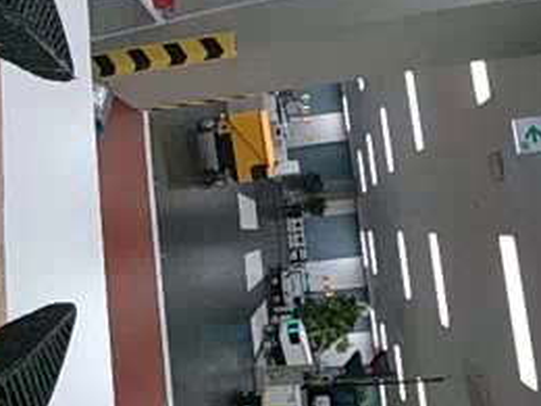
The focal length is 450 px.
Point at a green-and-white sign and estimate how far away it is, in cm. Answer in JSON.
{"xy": [533, 134], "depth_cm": 284.3}
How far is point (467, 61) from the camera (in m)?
2.75
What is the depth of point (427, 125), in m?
5.95
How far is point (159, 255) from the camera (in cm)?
336.8
